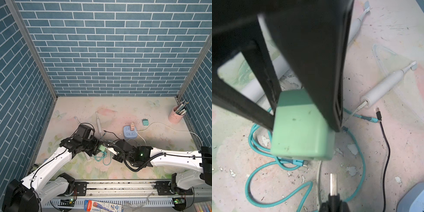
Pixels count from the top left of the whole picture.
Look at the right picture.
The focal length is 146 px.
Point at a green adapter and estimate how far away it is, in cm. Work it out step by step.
Position in the image: (300, 130)
Edge pixels: (274, 122), (329, 126)
Apparent size = sqrt((329 - 274)^2 + (126 - 122)^2) = 55 px
True size ≈ 3.9 cm
Distance = focal length * true size / apparent size = 146 * 3.9 / 55 = 10.4 cm
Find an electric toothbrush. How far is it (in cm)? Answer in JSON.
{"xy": [386, 85], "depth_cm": 30.8}
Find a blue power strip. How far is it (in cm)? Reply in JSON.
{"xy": [422, 206], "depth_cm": 23.4}
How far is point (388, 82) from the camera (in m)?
0.31
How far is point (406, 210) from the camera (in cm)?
23.2
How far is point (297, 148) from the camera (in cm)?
9.6
